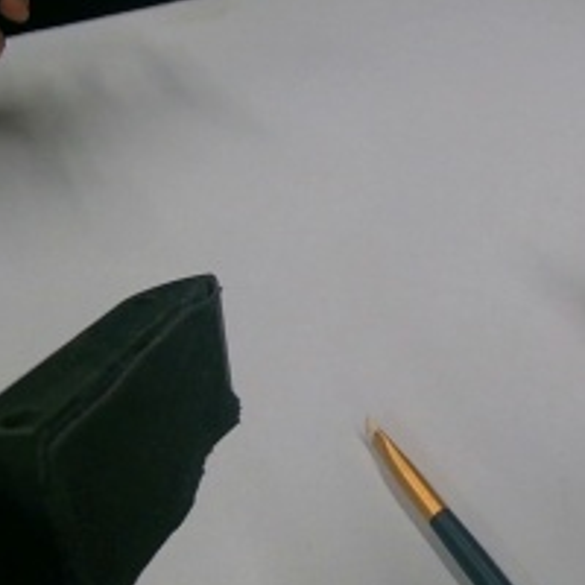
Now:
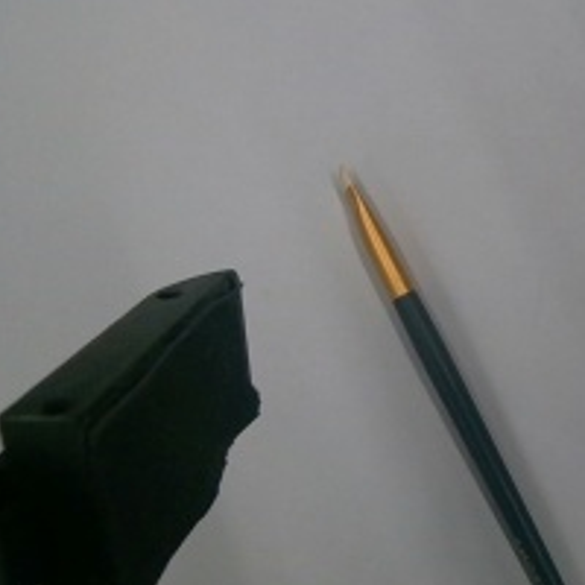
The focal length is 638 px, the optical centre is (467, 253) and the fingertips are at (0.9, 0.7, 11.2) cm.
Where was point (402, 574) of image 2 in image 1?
out of view
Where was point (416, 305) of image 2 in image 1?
[451, 519]
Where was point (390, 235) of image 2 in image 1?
[416, 468]
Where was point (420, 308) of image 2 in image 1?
[455, 521]
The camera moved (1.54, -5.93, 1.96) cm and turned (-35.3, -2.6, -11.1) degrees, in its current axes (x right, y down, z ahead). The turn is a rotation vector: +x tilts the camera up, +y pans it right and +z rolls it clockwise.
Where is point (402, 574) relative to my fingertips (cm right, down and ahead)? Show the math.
Match in image 1: out of view, so can't triangulate
Estimated depth ≈ 16.8 cm
Right of the camera = (x - centre x) * depth / focal length = (402 - 467) * 16.8 / 638 = -1.7 cm
Down from the camera = (y - centre y) * depth / focal length = (574 - 253) * 16.8 / 638 = 8.5 cm
Offset = (right, down, depth) - fingertips = (-1.7, 8.5, 16.8) - (0.9, 0.7, 11.2) = (-2.6, 7.8, 5.6) cm
Is that point where the fingertips would close? no
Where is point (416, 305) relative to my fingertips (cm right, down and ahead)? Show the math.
Match in image 1: (451, 519)
Lens distortion: small
Corrected for the turn = (451, 519) rotated by (35.3, 2.6, 11.1) degrees = (470, 107)
Shift in y = 107 - 305 = -198 px
Pixels from centre = 107 - 253 = -146 px
Depth = (focal length * move down - pixels from centre * move ahead) / shift = (638 * (-5.93) - (-146) * 1.96) / (-198) = (-3783.34 - (-286.16)) / (-198) = -3497.18 / (-198) = 17.7 cm
Right of the camera = (x - centre x) * depth / focal length = (416 - 467) * 17.7 / 638 = -1.4 cm
Down from the camera = (y - centre y) * depth / focal length = (305 - 253) * 17.7 / 638 = 1.4 cm
Offset = (right, down, depth) - fingertips = (-1.4, 1.4, 17.7) - (0.9, 0.7, 11.2) = (-2.3, 0.7, 6.5) cm
Is that point where the fingertips would close? no
